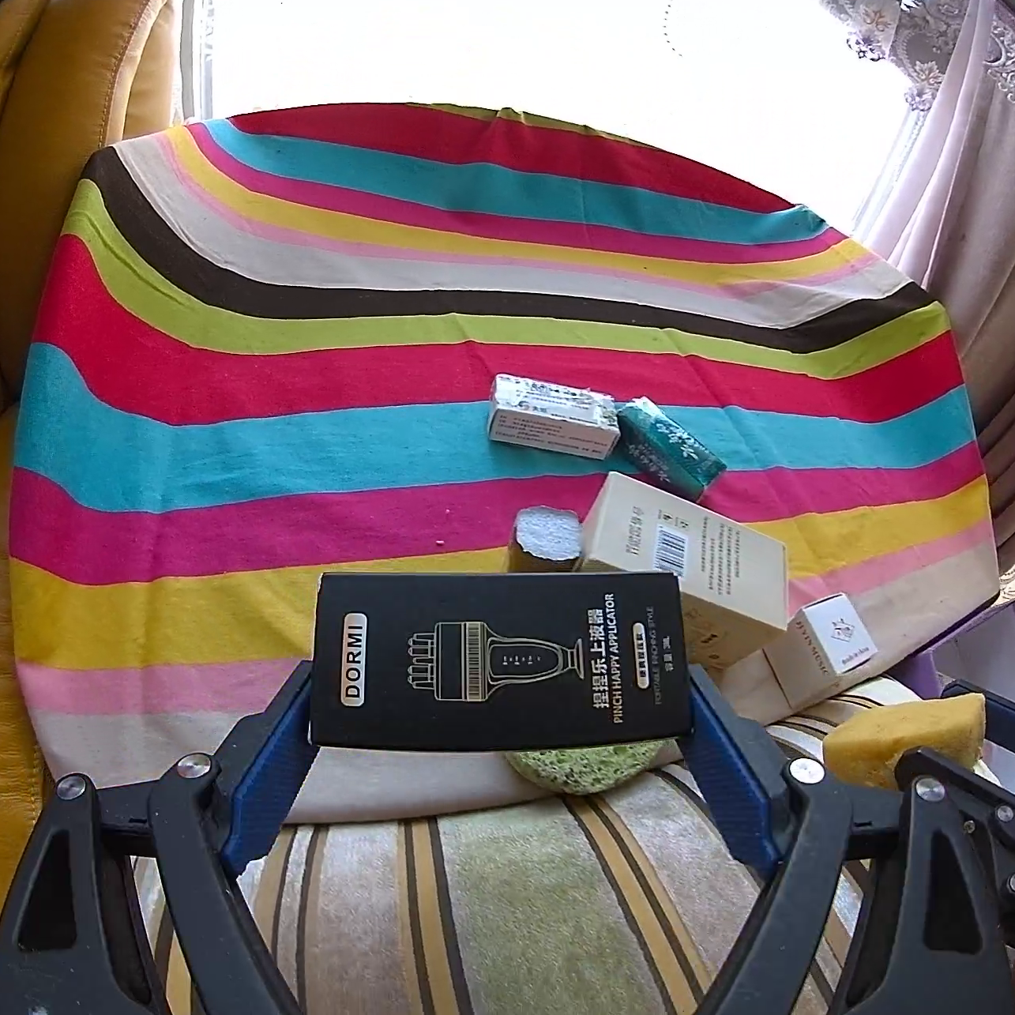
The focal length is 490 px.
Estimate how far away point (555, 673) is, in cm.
9.6
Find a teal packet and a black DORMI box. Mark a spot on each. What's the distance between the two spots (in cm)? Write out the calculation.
Teal packet: pixel (663, 449), depth: about 26.5 cm
Black DORMI box: pixel (421, 659), depth: about 9.6 cm
Difference in the image plane: about 13.2 cm
Depth difference = 26.5 - 9.6 = 16.9 cm
Distance = sqrt(difference in the image plane^2 + depth difference^2) = sqrt(13.2^2 + 16.9^2) = 21.4 cm
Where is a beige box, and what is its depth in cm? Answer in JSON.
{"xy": [733, 571], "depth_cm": 19.1}
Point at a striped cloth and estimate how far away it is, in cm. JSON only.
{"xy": [285, 306], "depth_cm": 32.0}
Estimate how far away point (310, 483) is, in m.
0.24
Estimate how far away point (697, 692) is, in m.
0.10
